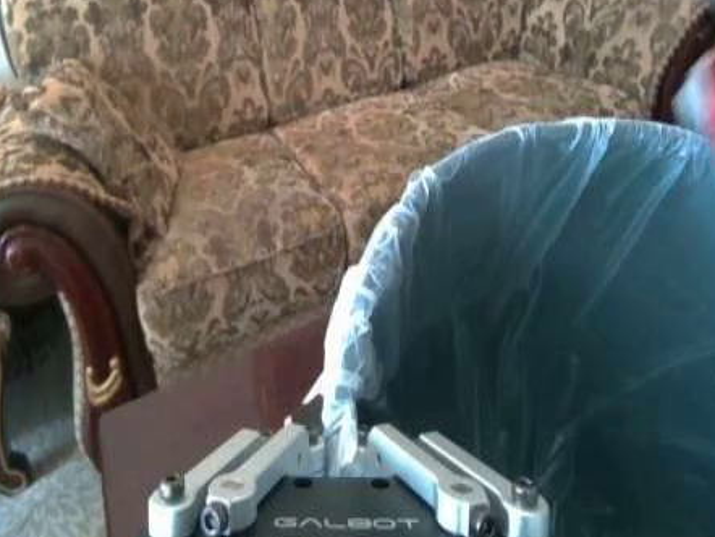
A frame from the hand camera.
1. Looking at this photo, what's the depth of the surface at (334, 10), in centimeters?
182.9 cm
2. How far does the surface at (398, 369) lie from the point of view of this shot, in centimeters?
26.1 cm
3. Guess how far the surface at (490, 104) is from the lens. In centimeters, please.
179.6 cm
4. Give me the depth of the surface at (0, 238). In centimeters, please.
102.9 cm
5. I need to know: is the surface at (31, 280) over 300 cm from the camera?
no
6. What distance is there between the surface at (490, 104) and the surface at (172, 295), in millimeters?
1152 mm
